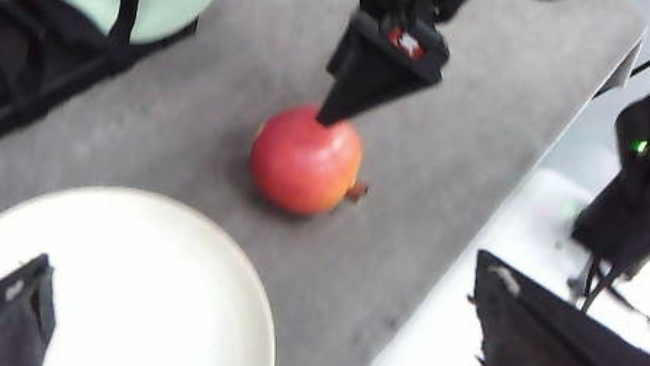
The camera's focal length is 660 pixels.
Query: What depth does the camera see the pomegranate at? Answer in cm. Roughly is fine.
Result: The picture puts the pomegranate at a depth of 46 cm.
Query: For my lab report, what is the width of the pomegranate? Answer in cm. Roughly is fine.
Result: The width of the pomegranate is 8 cm.
